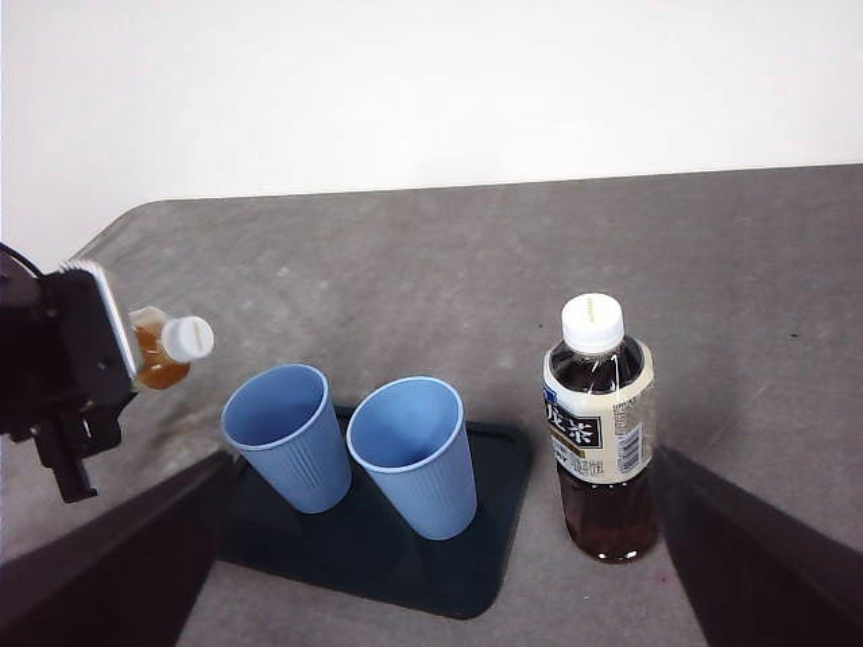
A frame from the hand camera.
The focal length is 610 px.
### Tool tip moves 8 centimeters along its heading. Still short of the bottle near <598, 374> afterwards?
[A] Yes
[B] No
A

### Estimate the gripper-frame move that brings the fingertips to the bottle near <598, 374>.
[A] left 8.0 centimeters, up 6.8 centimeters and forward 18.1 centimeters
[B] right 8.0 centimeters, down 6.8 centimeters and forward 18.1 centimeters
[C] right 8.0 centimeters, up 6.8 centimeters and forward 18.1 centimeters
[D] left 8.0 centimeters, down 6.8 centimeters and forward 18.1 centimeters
B

